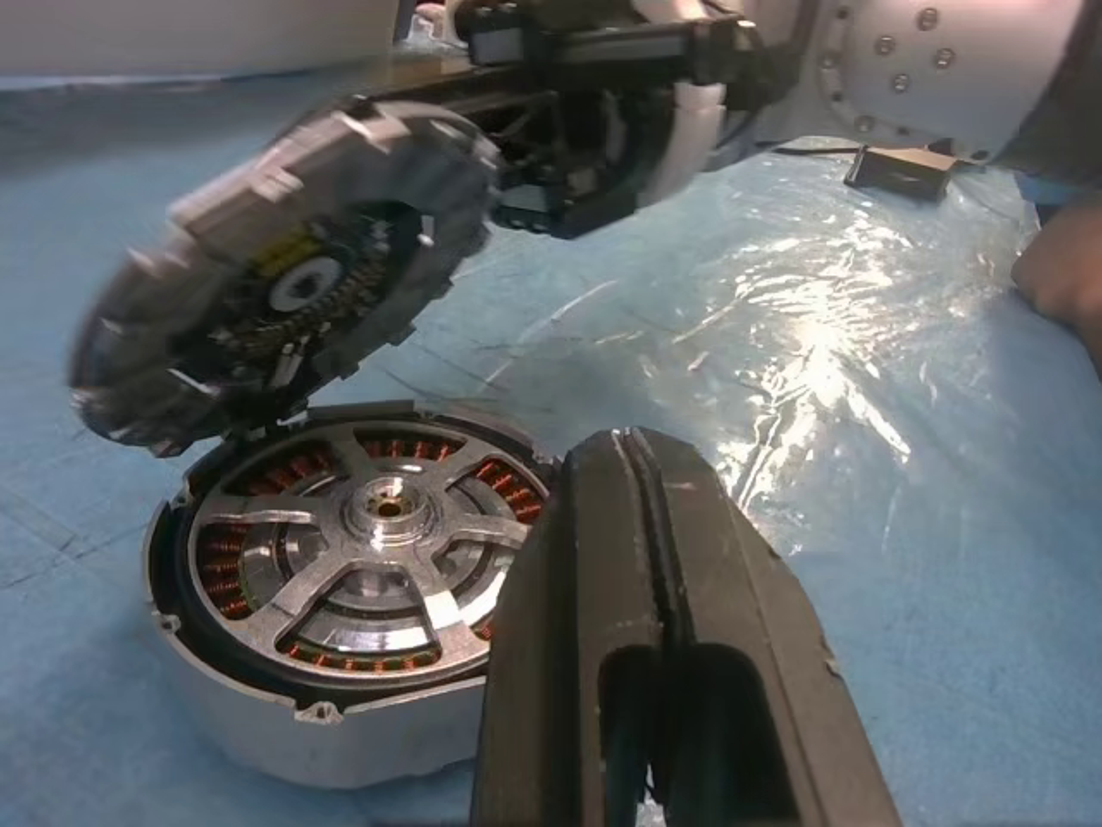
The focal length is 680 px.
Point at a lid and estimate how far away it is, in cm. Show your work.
Pixel: (284, 285)
Edges: (80, 412), (486, 139)
Apparent size = sqrt((486 - 80)**2 + (412 - 139)**2) = 489 px
Physical size ~ 8.9 cm
Distance = focal length * physical size / apparent size = 680 * 8.9 / 489 = 12.4 cm
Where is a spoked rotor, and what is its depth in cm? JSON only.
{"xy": [388, 519], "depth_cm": 14.4}
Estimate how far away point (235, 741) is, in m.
0.120
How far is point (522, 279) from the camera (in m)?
0.352
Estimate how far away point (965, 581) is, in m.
0.205
